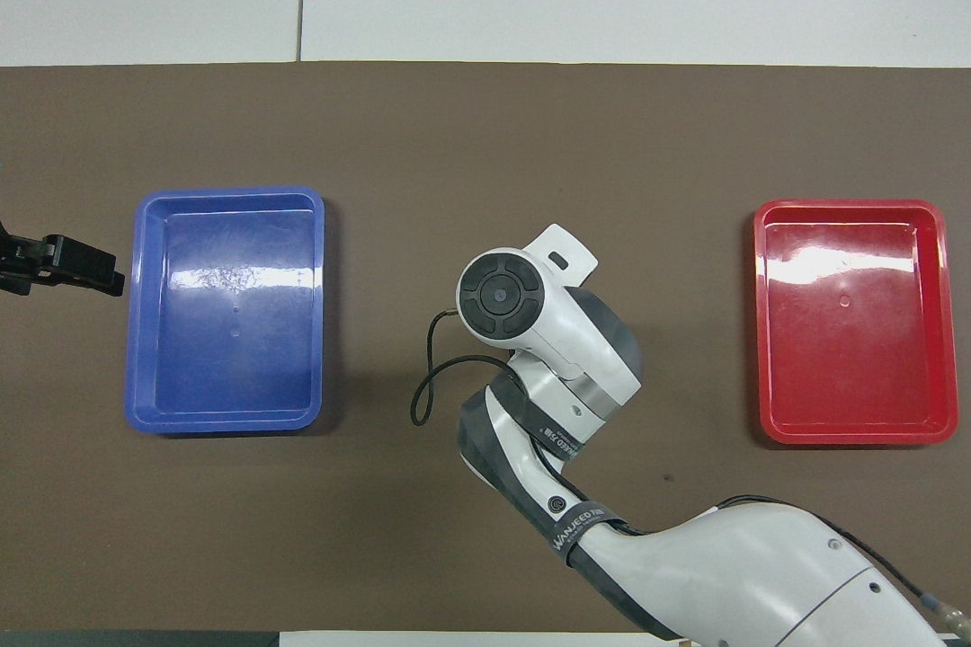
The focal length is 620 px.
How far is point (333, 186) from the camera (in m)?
0.882
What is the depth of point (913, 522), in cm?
82.6
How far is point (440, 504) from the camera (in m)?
0.834
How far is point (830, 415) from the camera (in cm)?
84.0
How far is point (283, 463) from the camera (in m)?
0.836
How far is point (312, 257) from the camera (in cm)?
85.8
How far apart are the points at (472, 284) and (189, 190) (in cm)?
60.8
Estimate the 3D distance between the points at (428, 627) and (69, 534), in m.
0.498
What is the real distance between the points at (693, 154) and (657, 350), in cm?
29.0
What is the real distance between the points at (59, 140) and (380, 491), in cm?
69.2
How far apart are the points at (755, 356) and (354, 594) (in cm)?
62.6
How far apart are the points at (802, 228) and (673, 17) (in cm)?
36.7
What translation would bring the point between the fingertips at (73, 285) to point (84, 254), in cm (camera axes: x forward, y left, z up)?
-7.6, -6.9, 2.0
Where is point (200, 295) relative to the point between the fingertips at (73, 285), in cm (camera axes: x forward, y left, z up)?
27.8, 3.9, 0.4
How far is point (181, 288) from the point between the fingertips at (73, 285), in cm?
29.0
